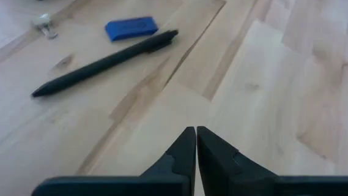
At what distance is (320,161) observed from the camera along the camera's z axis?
17.5cm

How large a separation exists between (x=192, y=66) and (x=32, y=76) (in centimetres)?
13.6

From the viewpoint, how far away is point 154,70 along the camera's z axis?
184 millimetres

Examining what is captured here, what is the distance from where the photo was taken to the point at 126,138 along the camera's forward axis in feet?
0.479

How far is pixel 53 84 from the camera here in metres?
0.151

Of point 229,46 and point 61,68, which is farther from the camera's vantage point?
point 229,46

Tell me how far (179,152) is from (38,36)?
174 millimetres

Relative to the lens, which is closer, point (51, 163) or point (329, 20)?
point (51, 163)

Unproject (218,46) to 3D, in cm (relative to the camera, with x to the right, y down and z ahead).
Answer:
(5.0, -5.7, 22.0)

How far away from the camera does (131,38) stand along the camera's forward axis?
0.197m

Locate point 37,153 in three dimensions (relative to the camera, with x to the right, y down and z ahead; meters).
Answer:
(-0.089, 0.036, 0.128)

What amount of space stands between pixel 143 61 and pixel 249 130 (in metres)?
0.115

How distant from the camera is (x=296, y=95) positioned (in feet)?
0.687

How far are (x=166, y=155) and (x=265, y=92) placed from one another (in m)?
0.165

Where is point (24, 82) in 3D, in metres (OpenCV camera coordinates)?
(-0.113, -0.012, 0.151)

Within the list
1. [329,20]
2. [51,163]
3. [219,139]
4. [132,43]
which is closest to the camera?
[219,139]

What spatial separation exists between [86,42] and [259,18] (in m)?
0.221

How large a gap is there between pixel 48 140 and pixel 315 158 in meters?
0.219

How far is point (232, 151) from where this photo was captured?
0.243 feet

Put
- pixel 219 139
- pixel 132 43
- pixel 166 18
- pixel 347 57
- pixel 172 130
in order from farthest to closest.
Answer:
pixel 347 57
pixel 166 18
pixel 132 43
pixel 172 130
pixel 219 139

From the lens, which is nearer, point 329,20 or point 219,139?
point 219,139

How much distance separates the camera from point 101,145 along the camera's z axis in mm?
139

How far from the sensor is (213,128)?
0.547 ft
